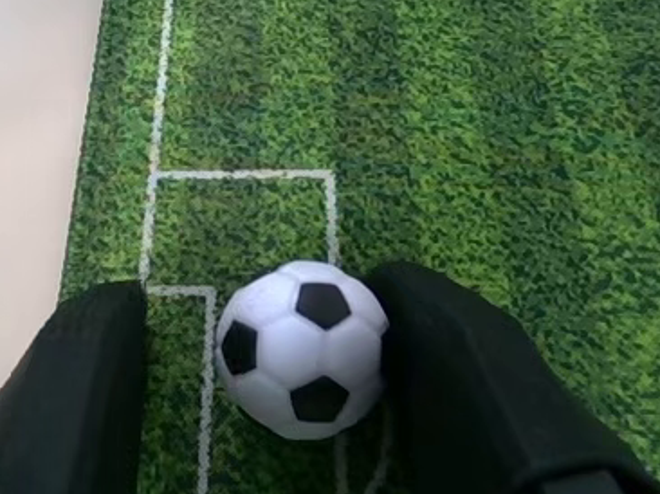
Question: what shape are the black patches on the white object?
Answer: the black patches are pentagons.

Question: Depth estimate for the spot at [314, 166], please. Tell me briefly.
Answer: Approximately 4.7 in.

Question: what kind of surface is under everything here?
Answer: it's a green surface printed to look like a grass sports field with white lines.

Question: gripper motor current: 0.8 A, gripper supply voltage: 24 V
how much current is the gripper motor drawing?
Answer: the gripper motor is drawing 0.8 A.

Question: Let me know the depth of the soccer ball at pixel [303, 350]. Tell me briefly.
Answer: Looks like 3.2 in.

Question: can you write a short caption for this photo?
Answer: a small black and white soccer ball sits between two dark gripper fingers.

